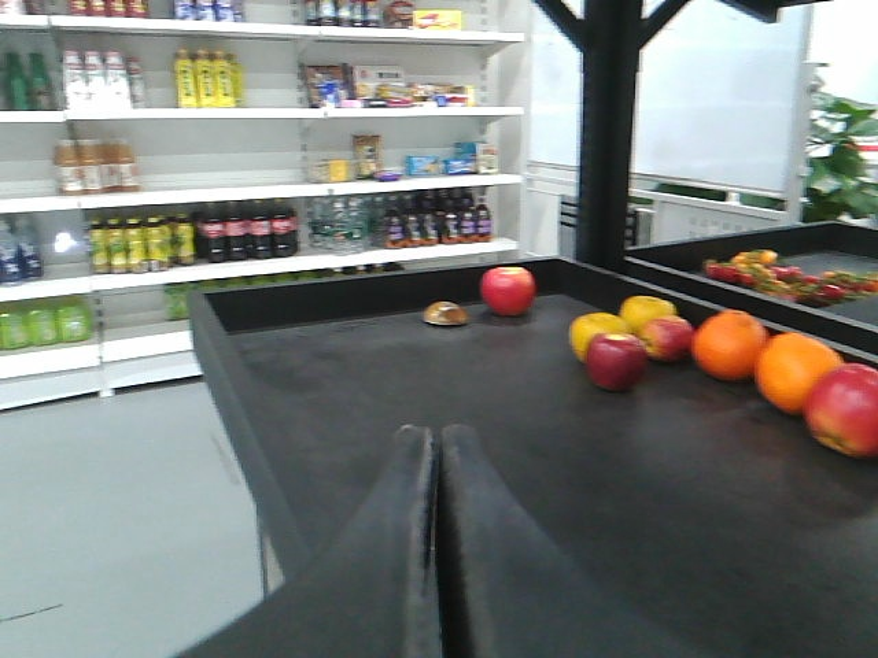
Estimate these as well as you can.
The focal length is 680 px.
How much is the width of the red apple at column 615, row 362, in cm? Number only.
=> 7.7
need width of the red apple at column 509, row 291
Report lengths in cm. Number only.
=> 9.7
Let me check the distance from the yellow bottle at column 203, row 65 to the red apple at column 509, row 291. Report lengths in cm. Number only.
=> 187.3
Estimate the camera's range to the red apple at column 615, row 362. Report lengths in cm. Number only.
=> 87.4
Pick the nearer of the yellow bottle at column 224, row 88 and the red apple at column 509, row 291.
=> red apple
